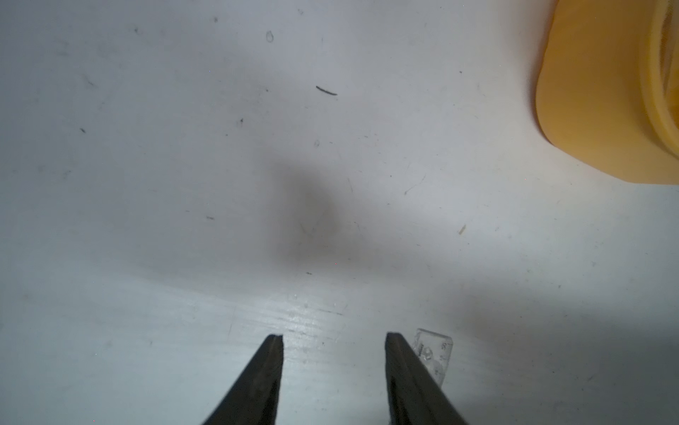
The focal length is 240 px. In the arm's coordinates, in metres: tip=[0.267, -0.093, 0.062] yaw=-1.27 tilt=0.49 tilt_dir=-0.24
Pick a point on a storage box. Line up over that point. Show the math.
Storage box: pixel (588, 111)
Spot straight below the gripper: (313, 290)
Error right in the picture ≈ 0.166 m
Error up in the picture ≈ 0.102 m
Picture right, in the arm's axes = (cos(yaw), sin(yaw)) = (cos(-1.27), sin(-1.27)) = (0.296, -0.955)
Picture up, in the arm's axes = (-sin(yaw), cos(yaw)) = (0.955, 0.296)
Move = error right × picture right + error up × picture up = 0.166 × (0.296, -0.955) + 0.102 × (0.955, 0.296) = (0.147, -0.128) m
Target = tip + move = (0.267, -0.093) + (0.147, -0.128) = (0.414, -0.221) m
Length of the move = √(0.147² + (-0.128)²) = 0.195 m
Lined up already (within 0.02 m)? 0.195 ≥ 0.02, so no
